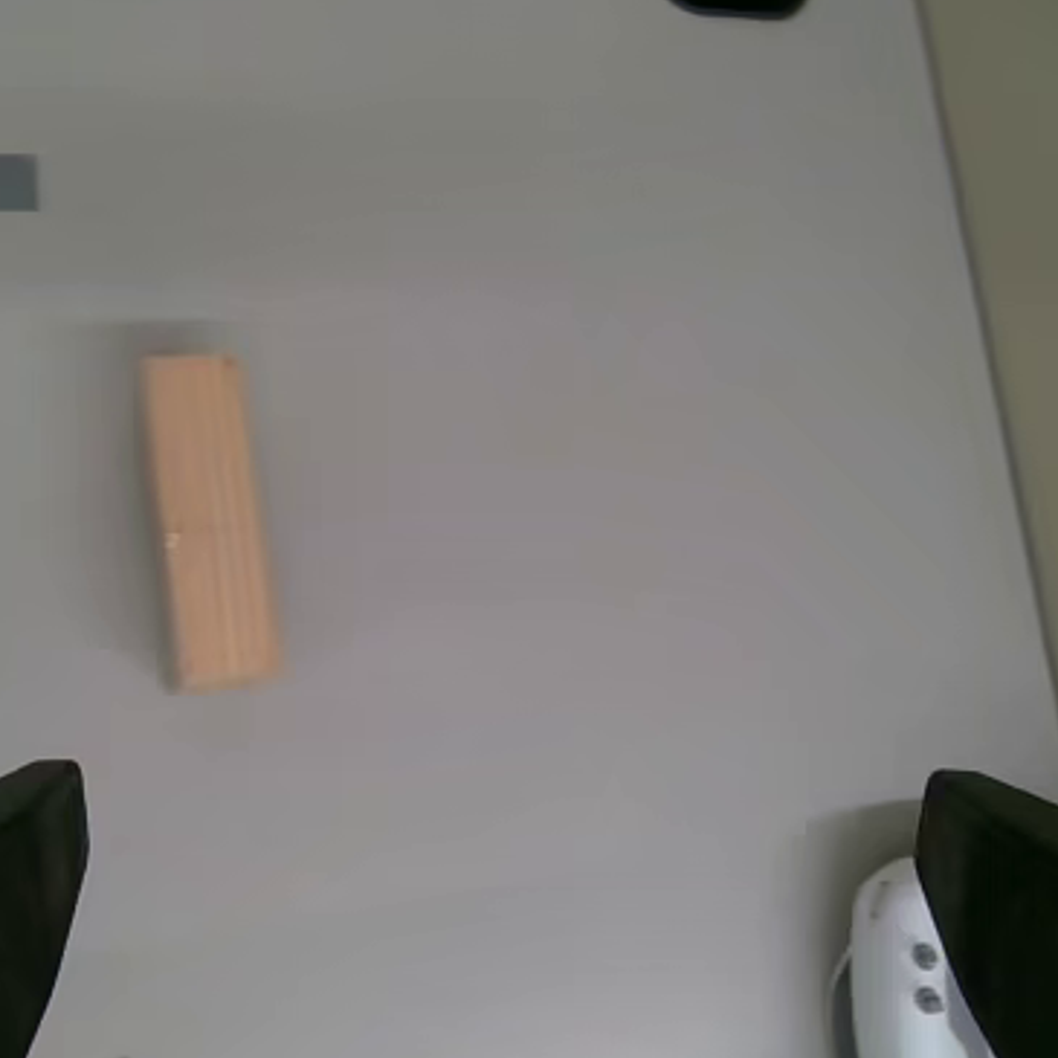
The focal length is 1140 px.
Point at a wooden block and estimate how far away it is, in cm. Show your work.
Pixel: (224, 630)
Edges: (189, 356), (231, 686)
Span in the image = √((231 − 189)² + (686 − 356)²) = 333 px
Physical span ≈ 12.6 cm
Distance = focal length × physical span ÷ span in the image = 1140 × 12.6 ÷ 333 = 43.1 cm
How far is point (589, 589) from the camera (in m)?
0.526
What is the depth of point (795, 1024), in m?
0.525
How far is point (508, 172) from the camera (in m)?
0.541
